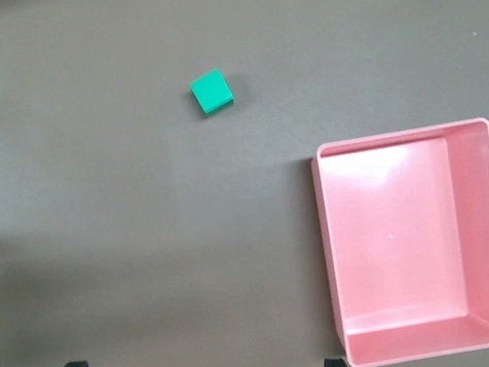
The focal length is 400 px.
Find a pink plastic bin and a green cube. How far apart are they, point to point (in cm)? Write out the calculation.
Pink plastic bin: pixel (410, 200), depth ≈ 64.7 cm
Green cube: pixel (212, 90), depth ≈ 59.6 cm
Difference in the image plane ≈ 36.0 cm
Depth difference = 64.7 - 59.6 = 5.1 cm
Straight-line distance = √(difference in the image plane² + depth difference²) = √(36.0² + 5.1²) = 36.4 cm
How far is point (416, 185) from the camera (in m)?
0.645
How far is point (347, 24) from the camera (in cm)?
62.8
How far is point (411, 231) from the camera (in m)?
0.650
